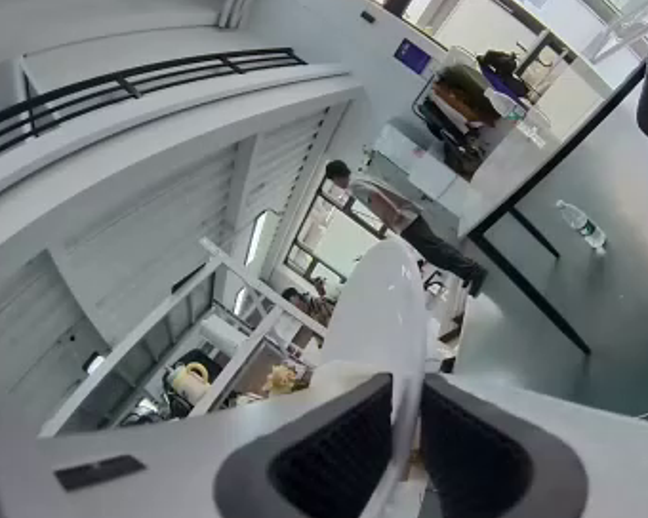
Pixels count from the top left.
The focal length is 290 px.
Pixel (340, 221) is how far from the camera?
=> 601.5 cm
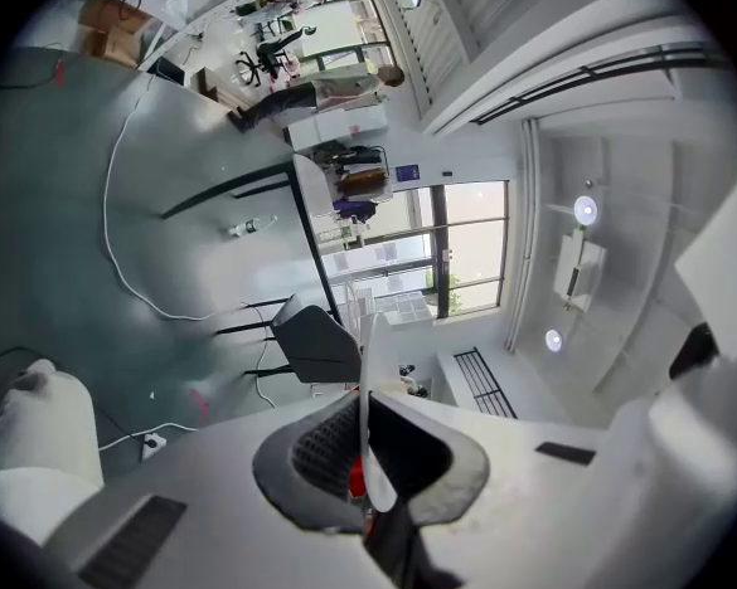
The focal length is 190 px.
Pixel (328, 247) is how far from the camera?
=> 97.3 cm
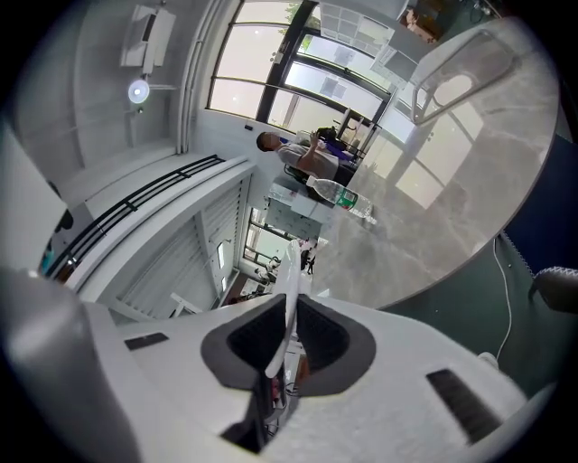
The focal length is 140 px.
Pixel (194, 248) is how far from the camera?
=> 282.8 cm
